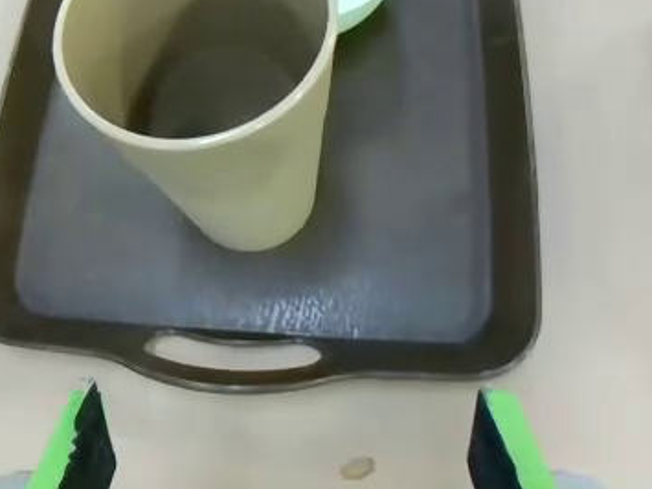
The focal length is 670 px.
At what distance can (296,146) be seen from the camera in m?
0.215

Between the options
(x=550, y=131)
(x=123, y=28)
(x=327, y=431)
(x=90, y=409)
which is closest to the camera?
(x=90, y=409)

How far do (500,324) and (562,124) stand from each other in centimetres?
12.0

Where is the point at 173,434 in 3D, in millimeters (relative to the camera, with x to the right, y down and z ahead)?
(-73, 93, 310)

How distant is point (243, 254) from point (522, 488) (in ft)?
0.785

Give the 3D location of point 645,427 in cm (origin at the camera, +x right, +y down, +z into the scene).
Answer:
(16.2, 9.3, 30.4)

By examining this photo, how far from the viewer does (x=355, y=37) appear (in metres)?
0.366

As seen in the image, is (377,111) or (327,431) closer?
(327,431)

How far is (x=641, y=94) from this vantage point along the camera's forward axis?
35.5 centimetres

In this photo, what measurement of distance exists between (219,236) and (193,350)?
0.062m

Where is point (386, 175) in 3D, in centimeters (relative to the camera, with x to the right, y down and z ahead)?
(3.2, -3.5, 34.2)

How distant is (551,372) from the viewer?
1.029 ft

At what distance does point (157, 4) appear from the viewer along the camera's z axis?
234 millimetres

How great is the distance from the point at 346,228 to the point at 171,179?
0.142 meters

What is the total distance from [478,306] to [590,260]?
0.217 feet

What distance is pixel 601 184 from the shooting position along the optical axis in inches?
13.37

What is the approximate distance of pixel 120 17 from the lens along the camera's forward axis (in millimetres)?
223

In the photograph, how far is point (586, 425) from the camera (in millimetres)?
306

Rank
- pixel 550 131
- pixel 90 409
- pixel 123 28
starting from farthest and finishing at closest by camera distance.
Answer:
pixel 550 131, pixel 123 28, pixel 90 409

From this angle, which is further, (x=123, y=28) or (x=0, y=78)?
(x=0, y=78)

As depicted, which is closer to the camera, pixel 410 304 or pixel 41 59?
pixel 410 304

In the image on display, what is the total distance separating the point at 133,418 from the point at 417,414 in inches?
5.46

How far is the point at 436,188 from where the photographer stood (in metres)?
0.340
